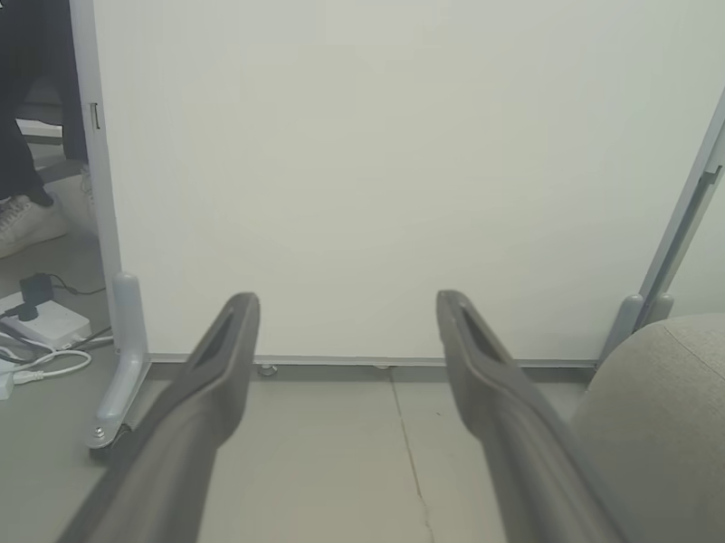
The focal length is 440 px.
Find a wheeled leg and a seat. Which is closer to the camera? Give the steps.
Wheeled leg: pixel (108, 428), depth ~ 63.4 cm
Seat: pixel (40, 109), depth ~ 110.5 cm
Depths: 63.4 < 110.5
Answer: wheeled leg
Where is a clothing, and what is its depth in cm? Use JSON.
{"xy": [12, 51], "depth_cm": 100.4}
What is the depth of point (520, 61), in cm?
63.4
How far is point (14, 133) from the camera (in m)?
1.105
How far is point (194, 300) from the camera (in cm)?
73.5
